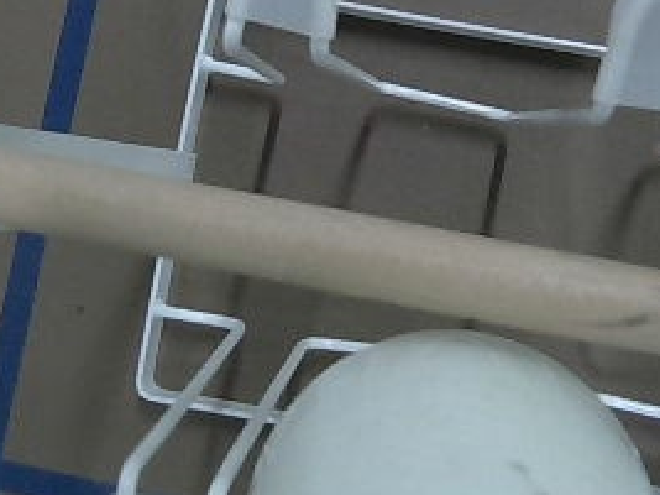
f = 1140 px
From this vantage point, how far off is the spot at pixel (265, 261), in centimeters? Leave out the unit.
19.0

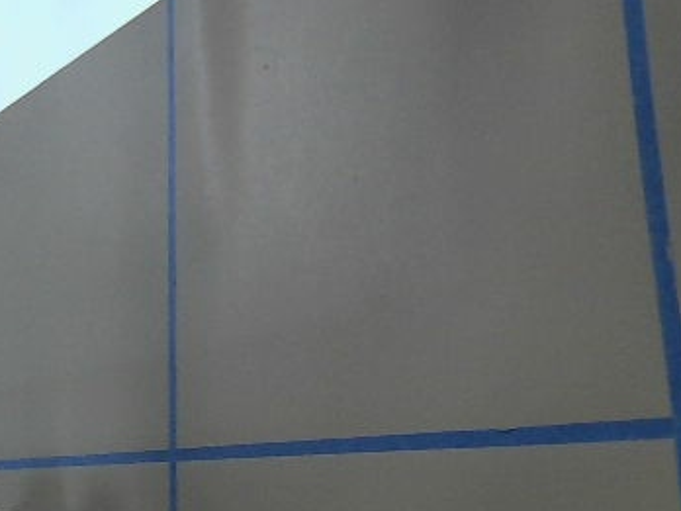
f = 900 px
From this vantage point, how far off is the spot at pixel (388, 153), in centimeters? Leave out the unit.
60.5

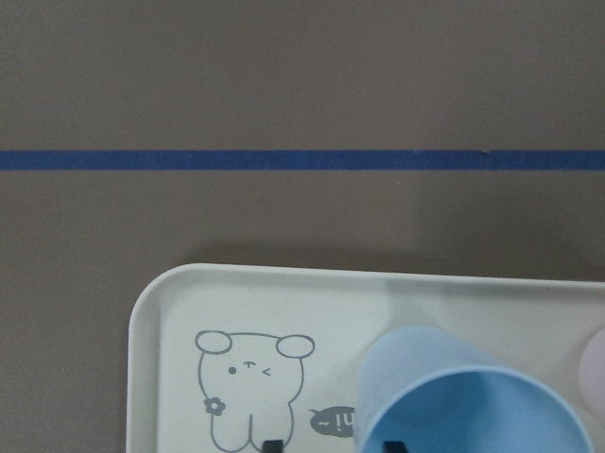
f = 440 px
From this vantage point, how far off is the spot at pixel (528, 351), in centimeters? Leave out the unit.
21.6

